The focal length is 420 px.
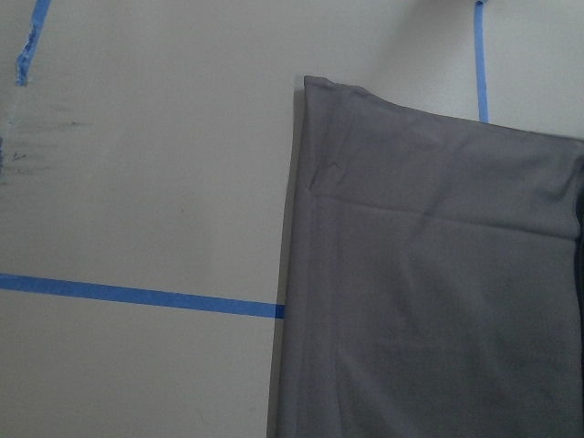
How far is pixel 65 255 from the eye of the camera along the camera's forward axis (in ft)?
0.95

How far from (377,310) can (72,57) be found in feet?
1.01

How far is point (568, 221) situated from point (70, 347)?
424 millimetres

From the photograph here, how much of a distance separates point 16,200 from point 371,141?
27.7 centimetres

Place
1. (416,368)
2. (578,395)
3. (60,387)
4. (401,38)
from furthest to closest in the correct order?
1. (401,38)
2. (578,395)
3. (416,368)
4. (60,387)

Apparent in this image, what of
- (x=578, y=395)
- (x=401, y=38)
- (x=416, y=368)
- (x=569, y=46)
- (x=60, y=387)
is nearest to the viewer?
(x=60, y=387)

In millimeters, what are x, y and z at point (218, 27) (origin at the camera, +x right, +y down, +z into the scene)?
(-64, -169, 370)

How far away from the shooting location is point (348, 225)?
0.34 meters

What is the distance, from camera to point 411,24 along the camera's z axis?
42.1 cm

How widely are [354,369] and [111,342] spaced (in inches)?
6.68

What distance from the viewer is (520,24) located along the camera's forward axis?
456mm

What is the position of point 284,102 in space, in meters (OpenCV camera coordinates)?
(-0.007, -0.102, 0.363)

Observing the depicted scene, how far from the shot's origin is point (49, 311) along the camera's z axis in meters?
0.28

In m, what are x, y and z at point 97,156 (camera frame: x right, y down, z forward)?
(-0.145, -0.048, 0.314)

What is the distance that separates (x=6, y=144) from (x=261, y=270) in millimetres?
203

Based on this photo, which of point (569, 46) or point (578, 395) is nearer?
point (578, 395)

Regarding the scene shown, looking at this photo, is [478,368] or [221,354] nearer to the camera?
[221,354]

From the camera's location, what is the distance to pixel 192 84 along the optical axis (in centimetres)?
34.9

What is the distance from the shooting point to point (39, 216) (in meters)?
0.29

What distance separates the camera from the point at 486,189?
0.38m

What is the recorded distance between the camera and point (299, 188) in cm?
34.1

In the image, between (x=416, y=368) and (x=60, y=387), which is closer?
(x=60, y=387)

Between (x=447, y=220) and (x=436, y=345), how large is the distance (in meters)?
0.10
